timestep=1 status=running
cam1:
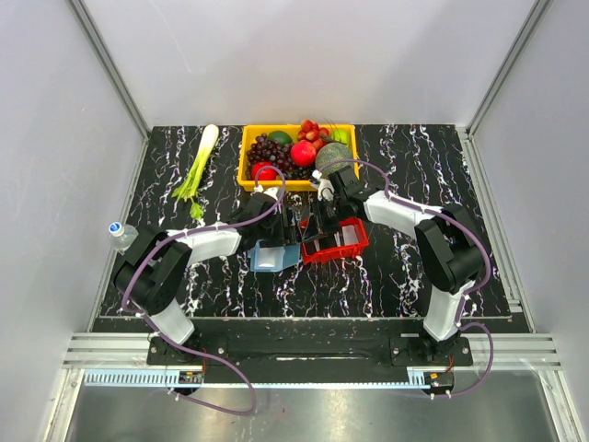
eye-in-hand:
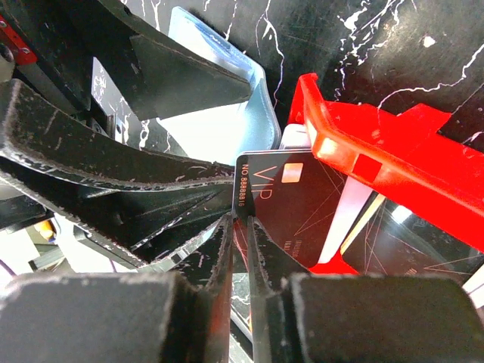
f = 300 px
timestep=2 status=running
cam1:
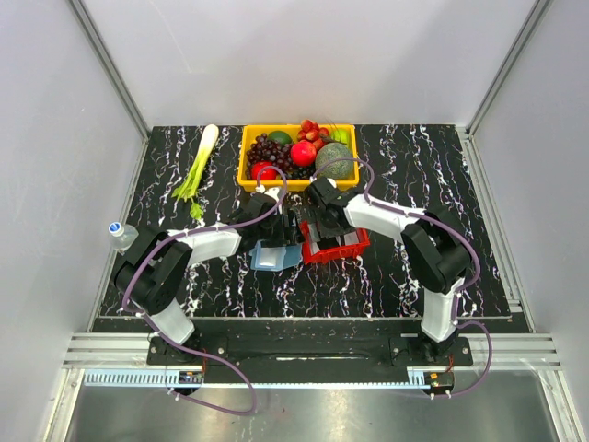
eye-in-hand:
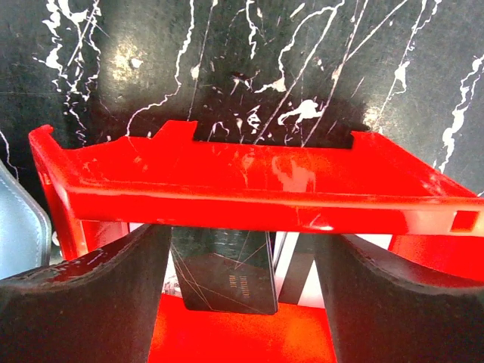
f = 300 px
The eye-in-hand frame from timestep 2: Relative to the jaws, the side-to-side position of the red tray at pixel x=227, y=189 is 0.3 cm to the left.
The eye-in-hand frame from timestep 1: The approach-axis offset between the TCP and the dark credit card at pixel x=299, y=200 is 0.6 cm.
